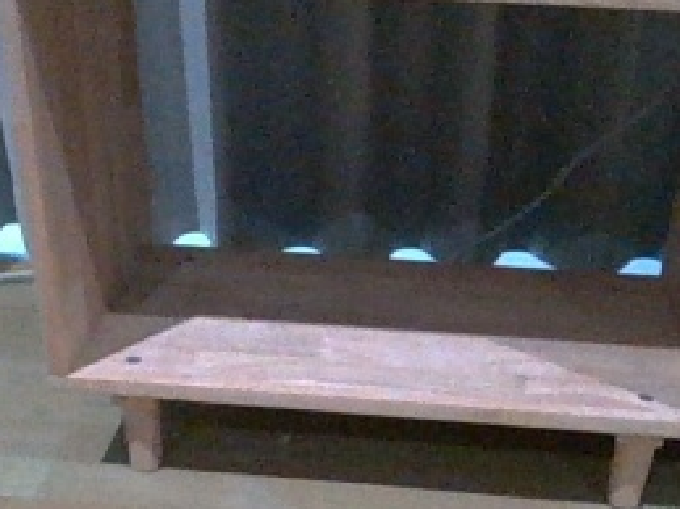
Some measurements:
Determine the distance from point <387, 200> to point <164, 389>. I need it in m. 0.381 meters
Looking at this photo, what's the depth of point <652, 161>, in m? 1.148 meters
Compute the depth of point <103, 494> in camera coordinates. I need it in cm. 93.5 centimeters
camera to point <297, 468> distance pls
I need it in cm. 97.7 centimeters
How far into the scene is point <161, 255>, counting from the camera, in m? 1.145 meters
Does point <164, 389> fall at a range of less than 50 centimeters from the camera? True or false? false
